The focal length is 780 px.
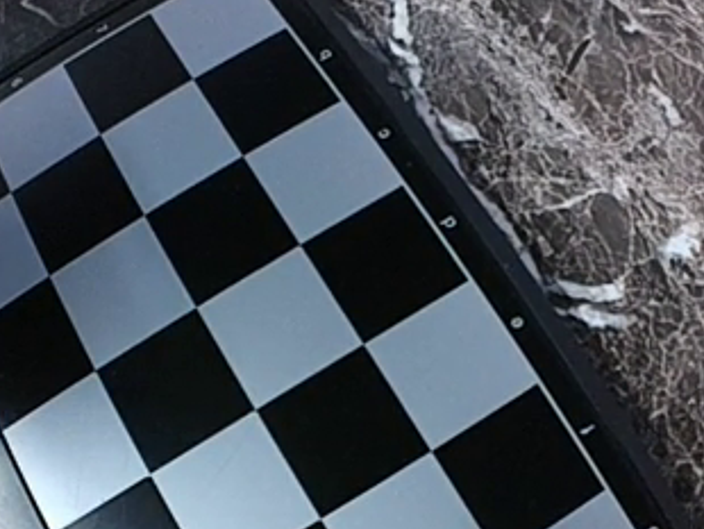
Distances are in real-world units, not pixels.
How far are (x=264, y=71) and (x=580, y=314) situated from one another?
114 mm

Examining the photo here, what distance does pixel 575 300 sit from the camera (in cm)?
21.3

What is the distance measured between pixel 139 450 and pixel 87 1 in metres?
0.16

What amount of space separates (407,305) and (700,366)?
87mm

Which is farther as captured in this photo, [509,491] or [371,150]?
[371,150]

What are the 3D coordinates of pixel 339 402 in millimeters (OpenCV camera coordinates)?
(-3, 34, 190)

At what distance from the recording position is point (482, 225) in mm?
203

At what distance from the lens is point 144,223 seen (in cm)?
20.9

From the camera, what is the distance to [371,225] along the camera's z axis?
0.20m

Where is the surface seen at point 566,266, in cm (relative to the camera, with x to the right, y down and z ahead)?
(6.1, 0.0, 21.6)

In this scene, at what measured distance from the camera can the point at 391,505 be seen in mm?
181

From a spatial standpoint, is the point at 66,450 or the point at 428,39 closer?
the point at 66,450

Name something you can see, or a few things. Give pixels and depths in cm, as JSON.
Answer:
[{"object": "board", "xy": [210, 368], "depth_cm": 19.4}]

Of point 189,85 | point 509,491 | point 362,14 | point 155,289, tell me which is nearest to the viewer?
point 509,491

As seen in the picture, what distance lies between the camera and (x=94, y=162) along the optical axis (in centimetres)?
21.6

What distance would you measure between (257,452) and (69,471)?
1.99 inches

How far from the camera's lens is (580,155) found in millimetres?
227

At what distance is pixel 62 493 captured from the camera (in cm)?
18.5
